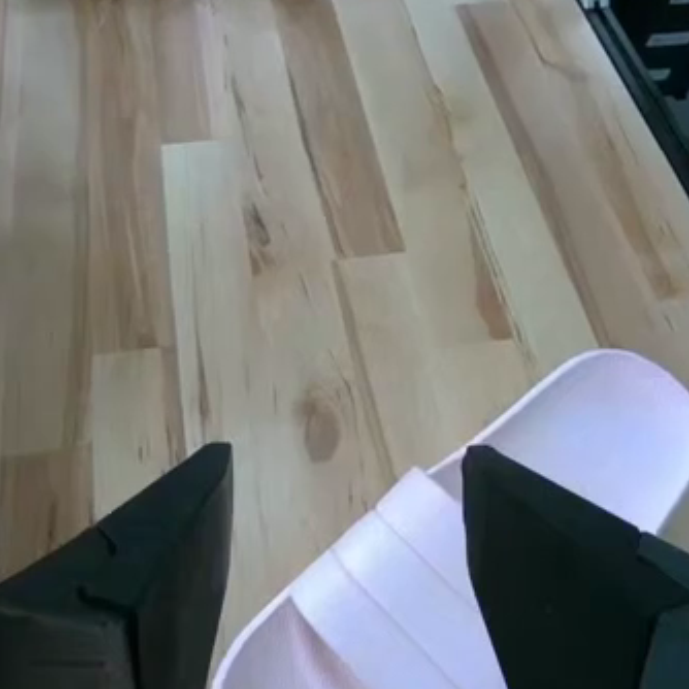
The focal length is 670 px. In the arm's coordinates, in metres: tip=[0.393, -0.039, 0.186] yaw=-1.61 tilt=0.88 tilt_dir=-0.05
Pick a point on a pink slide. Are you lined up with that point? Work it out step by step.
Pink slide: pixel (364, 652)
Where the gripper would land, going straight down: (321, 630)
Gap right in the picture ≈ 0.015 m
Gap up in the picture ≈ -0.008 m
Picture right, in the arm's axes = (cos(yaw), sin(yaw)) = (cos(-1.61), sin(-1.61)) = (-0.039, -0.999)
Picture up, in the arm's axes = (-sin(yaw), cos(yaw)) = (0.999, -0.039)
Move = gap right × picture right + gap up × picture up = 0.015 × (-0.039, -0.999) + (-0.008) × (0.999, -0.039) = (-0.009, -0.015) m
New position = tip + move = (0.393, -0.039) + (-0.009, -0.015) = (0.384, -0.054) m
Length of the move = √((-0.009)² + (-0.015)²) = 0.017 m
Lined up (within 0.02 m)? 0.017 < 0.02, so yes
